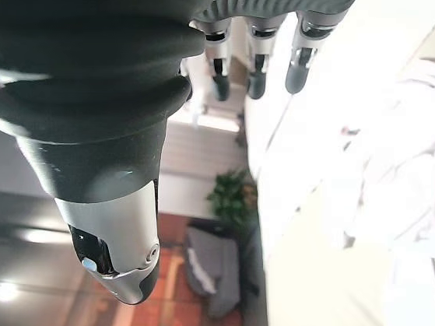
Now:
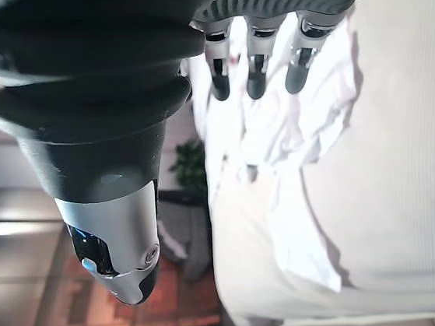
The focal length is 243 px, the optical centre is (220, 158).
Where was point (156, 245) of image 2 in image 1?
on the gripper
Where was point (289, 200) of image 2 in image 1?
[411, 285]
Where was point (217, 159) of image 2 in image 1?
[283, 206]
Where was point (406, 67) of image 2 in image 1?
out of view
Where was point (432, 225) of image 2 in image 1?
out of view
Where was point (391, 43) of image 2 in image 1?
out of view
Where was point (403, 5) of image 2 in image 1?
out of view
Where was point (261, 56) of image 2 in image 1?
on the gripper
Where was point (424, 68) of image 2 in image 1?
out of view
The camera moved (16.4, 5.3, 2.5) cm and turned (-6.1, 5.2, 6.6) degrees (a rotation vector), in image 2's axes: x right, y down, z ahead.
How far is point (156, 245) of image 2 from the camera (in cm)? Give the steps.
Same point in image 1: it moves with the camera, so can't triangulate
Depth ≈ 8.8 cm
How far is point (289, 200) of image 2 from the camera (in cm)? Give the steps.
Same point in image 1: (411, 285)
Lens distortion: small
Corrected for the turn = (411, 285) rotated by (6.1, -5.2, -6.6) degrees = (381, 228)
Shift in x = 381 - 289 = 92 px
Pixels from centre = 381 - 220 = 161 px
Depth = (focal length · move right - pixels from centre · move ahead) / shift = (243 · 16.4 - 161 · 2.5) / 92 = (3985.2 - 402.5) / 92 = 3582.7 / 92 = 38.9 cm
